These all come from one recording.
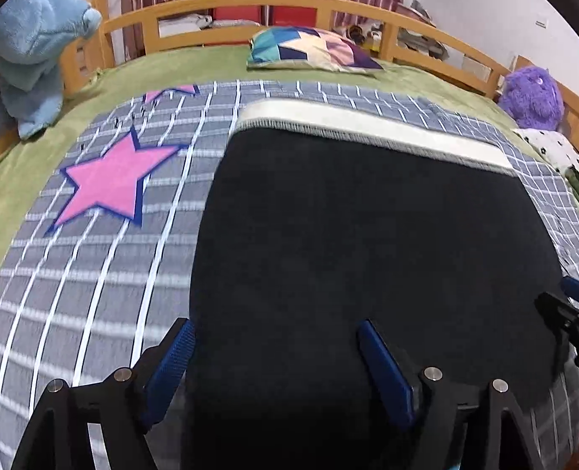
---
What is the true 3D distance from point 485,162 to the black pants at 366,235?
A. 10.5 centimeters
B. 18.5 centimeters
B.
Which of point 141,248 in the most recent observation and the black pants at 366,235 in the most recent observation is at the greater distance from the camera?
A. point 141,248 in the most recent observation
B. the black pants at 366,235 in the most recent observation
A.
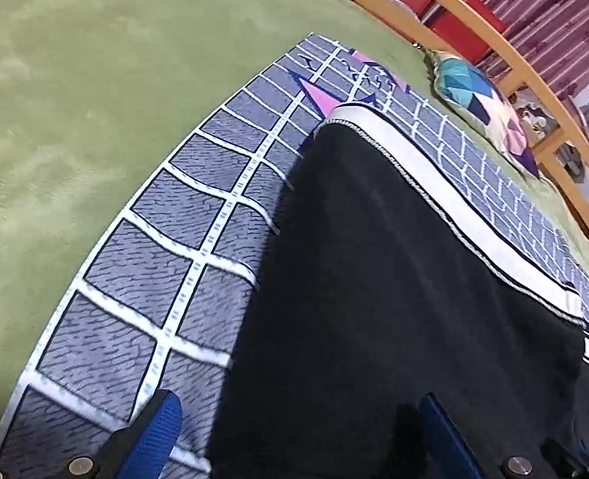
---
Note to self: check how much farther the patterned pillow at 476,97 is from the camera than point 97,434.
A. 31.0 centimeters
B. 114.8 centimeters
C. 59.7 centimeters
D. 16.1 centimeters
C.
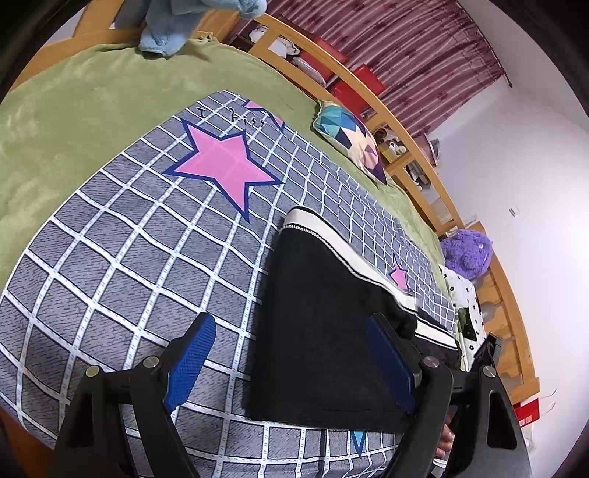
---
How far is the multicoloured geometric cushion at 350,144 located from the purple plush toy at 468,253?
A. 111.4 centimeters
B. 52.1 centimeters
A.
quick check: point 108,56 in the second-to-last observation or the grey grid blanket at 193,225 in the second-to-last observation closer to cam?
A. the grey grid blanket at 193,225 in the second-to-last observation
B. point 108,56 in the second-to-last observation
A.
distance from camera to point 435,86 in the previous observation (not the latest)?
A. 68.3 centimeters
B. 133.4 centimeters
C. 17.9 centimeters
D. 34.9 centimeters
A.
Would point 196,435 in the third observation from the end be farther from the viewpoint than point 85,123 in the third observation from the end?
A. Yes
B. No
B.
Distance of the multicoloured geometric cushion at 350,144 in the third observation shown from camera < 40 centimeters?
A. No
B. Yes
A.
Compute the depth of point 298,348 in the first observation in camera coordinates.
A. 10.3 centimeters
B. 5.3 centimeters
A.
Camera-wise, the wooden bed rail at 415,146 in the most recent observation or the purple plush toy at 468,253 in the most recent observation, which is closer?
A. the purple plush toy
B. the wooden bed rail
B.
